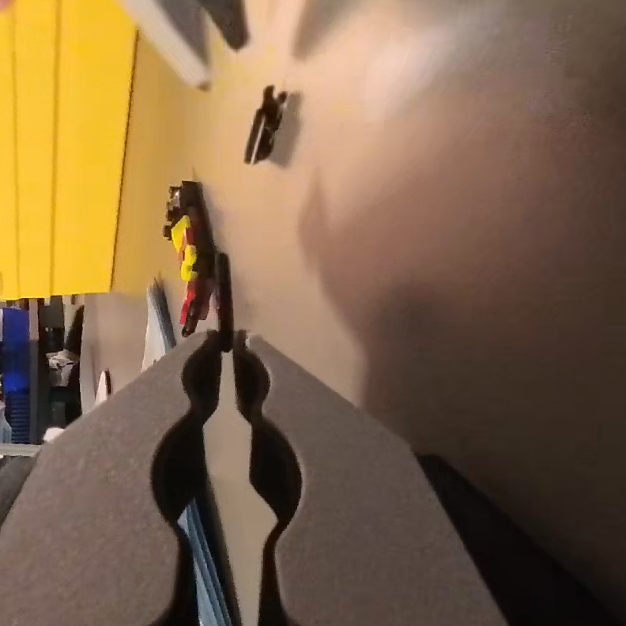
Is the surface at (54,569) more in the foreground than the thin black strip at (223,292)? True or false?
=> true
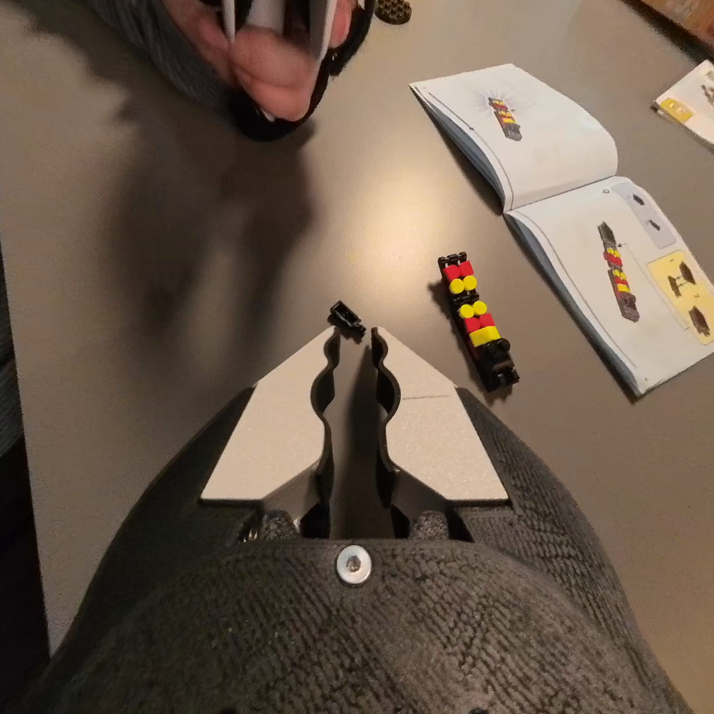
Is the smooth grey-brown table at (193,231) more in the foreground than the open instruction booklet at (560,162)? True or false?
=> true
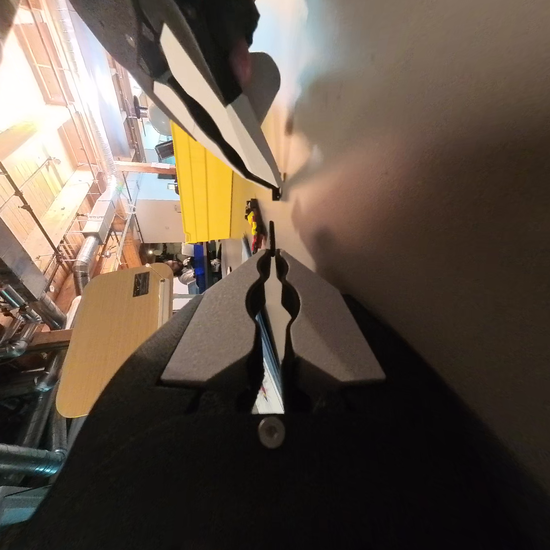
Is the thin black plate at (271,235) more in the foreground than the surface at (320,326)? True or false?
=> false
